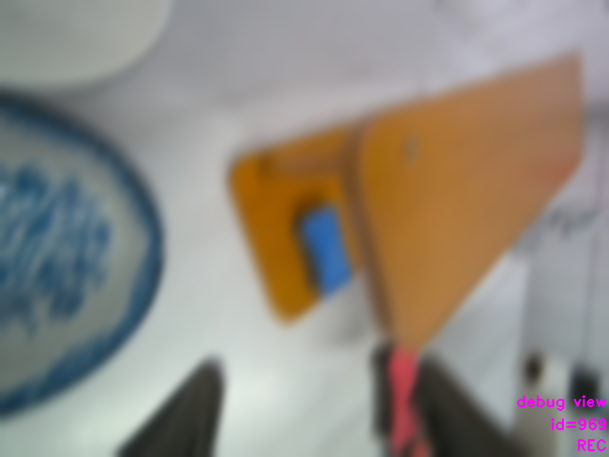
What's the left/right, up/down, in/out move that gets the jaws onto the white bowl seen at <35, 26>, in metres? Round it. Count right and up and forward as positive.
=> (-0.15, 0.11, 0.11)
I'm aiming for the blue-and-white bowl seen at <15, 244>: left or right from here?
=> left
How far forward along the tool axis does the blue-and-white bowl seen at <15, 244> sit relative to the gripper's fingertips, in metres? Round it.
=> 0.06
